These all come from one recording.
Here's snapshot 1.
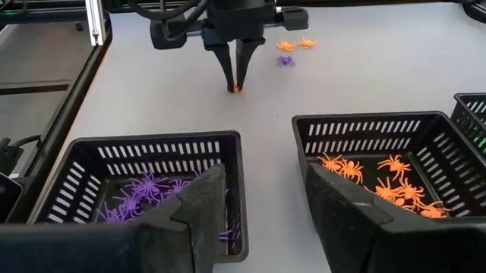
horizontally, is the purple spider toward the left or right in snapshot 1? left
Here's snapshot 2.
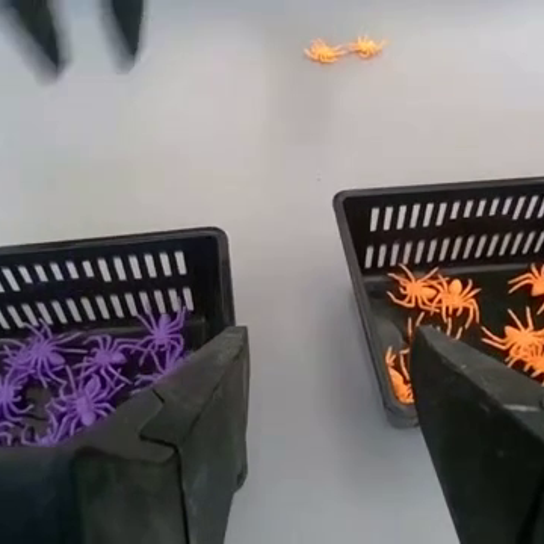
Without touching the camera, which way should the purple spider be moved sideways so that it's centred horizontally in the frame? right
